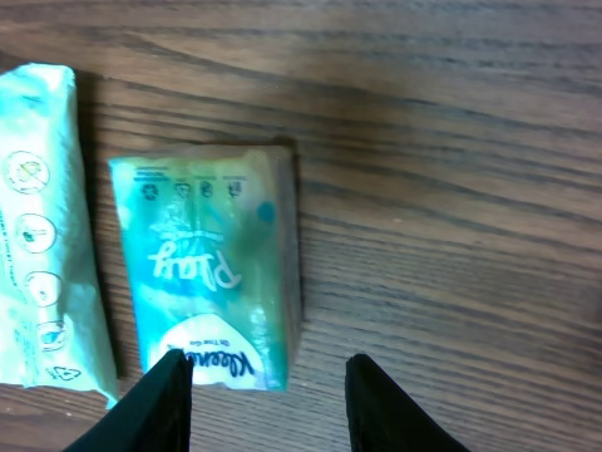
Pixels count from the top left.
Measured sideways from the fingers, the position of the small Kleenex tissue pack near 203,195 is 0.020 m to the left.
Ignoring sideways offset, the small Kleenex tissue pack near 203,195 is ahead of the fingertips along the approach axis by 0.031 m.
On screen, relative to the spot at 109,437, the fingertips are higher.
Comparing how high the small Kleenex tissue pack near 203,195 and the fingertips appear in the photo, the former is higher.
